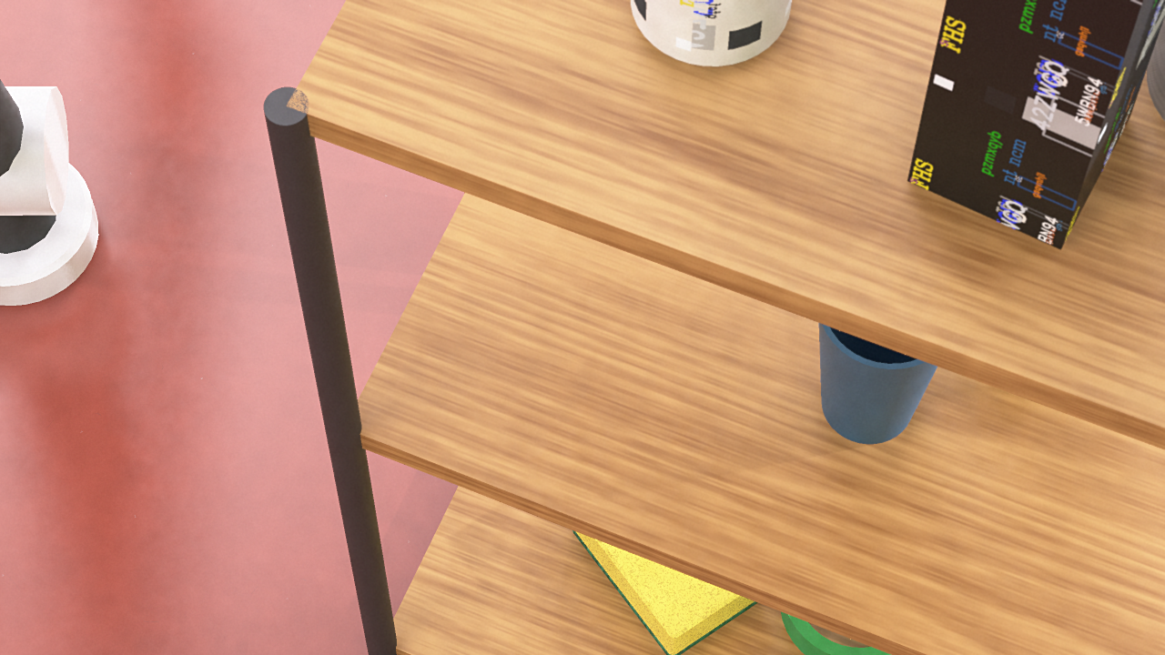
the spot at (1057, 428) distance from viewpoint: 1.37 m
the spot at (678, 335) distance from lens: 1.40 m
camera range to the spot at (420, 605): 1.66 m
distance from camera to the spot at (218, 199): 1.81 m
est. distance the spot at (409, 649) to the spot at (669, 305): 0.35 m
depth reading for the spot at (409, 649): 1.64 m
